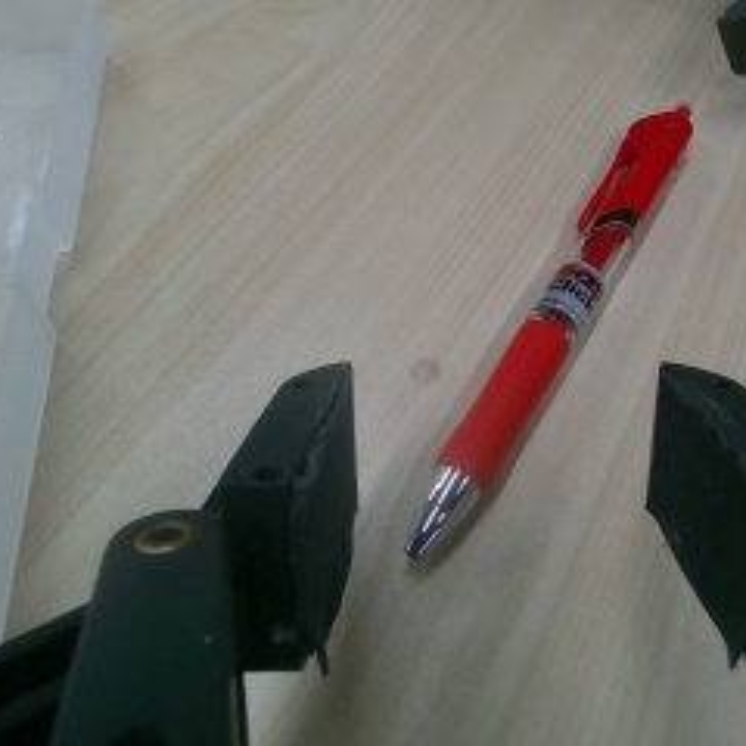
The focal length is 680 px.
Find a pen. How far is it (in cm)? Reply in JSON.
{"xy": [477, 455], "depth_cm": 12.8}
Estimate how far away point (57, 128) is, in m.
0.16
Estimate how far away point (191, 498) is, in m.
0.12
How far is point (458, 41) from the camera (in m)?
0.21
